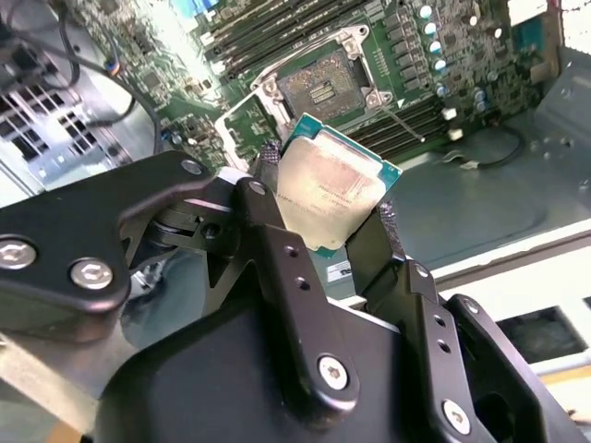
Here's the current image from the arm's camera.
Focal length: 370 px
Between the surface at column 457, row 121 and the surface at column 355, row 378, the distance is 0.29 m.
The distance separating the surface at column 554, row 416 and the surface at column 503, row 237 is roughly 0.16 m.
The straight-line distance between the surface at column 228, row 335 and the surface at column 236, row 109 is 0.28 m.
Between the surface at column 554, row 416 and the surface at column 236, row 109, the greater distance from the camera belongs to the surface at column 236, row 109.
